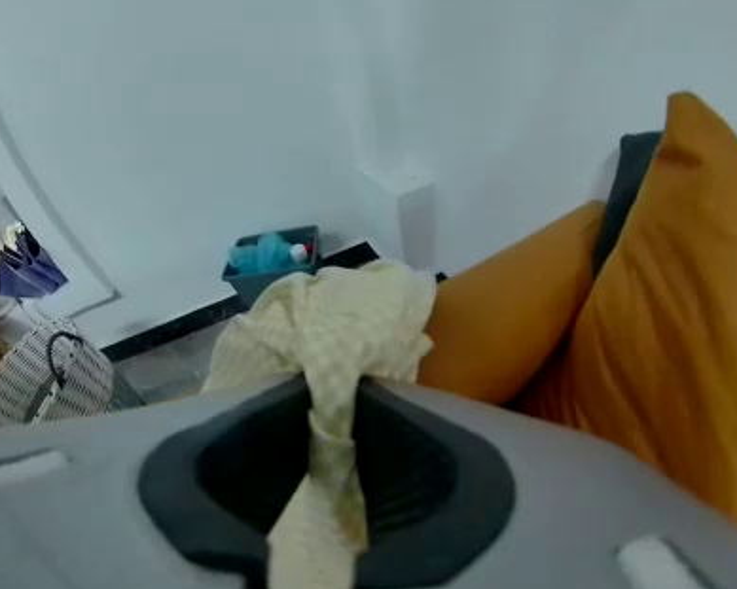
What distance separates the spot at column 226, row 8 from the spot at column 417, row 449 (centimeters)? 80.5 cm.
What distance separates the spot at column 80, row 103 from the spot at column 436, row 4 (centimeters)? 80.1 cm.
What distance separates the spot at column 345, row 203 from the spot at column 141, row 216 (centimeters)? 61.9 cm.
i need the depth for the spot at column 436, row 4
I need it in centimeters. 32.6 cm.
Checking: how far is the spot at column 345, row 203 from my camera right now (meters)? 0.889 m.
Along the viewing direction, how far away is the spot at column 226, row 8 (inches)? 15.4 in.
